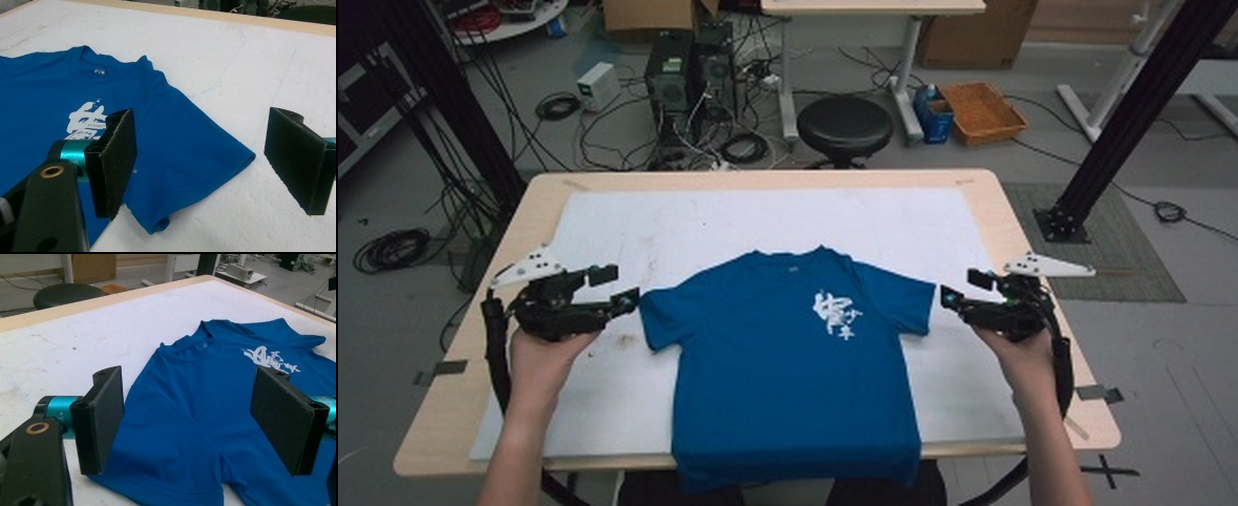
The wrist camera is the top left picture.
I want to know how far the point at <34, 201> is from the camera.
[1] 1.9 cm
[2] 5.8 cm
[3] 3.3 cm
2
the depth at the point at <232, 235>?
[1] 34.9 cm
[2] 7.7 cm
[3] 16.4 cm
3
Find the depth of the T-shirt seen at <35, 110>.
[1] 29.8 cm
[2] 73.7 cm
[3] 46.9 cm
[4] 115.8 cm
1
